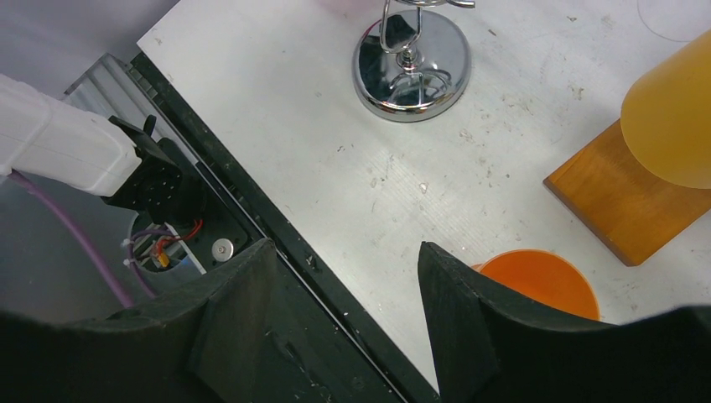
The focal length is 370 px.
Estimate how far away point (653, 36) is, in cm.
41.1
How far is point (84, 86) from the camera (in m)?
0.55
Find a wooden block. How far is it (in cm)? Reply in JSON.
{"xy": [635, 209], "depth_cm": 36.2}
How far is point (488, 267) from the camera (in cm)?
24.5
